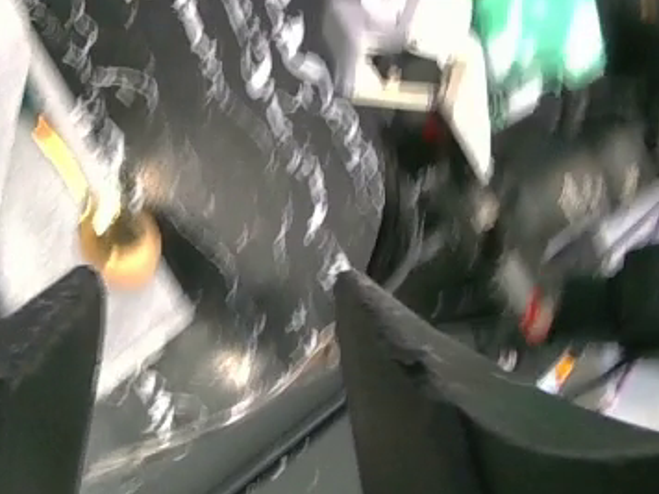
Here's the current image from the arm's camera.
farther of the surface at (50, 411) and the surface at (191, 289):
surface at (191, 289)
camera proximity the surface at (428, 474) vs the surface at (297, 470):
surface at (428, 474)
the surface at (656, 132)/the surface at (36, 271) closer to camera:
surface at (656, 132)
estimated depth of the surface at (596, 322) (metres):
0.566
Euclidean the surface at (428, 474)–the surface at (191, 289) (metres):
0.345
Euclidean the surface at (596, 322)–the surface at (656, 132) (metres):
0.312
